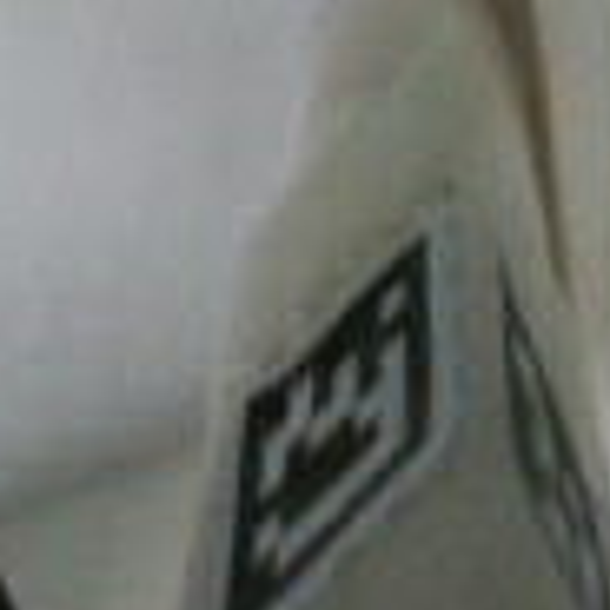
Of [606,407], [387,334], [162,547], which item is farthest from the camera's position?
[162,547]

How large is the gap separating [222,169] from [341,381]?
0.057 m

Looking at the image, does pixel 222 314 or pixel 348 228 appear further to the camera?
pixel 222 314

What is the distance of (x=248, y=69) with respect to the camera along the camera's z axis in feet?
0.474

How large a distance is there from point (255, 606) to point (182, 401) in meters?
0.073

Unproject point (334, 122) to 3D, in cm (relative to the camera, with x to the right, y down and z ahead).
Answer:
(0.4, -1.2, 12.7)

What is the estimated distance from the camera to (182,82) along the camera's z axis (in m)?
0.145

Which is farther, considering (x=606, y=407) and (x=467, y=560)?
(x=606, y=407)

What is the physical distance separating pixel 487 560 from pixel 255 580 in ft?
0.078

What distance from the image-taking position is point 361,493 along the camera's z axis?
0.085 metres

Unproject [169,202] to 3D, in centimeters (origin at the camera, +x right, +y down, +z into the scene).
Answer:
(-1.9, -0.8, 15.0)

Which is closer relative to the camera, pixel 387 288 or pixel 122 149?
pixel 387 288

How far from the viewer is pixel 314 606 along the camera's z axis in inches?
3.20

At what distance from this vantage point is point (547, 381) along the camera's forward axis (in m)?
0.095

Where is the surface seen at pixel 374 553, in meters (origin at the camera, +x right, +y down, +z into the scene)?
(0.005, 0.011, 0.080)

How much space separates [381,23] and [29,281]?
0.184 feet

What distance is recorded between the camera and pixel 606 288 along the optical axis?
124 millimetres

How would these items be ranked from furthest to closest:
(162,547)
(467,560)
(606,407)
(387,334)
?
1. (162,547)
2. (606,407)
3. (387,334)
4. (467,560)

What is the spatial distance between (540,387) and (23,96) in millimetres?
83

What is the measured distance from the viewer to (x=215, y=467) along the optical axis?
103mm

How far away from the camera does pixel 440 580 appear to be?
7.4 cm

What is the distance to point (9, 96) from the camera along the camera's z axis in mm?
146
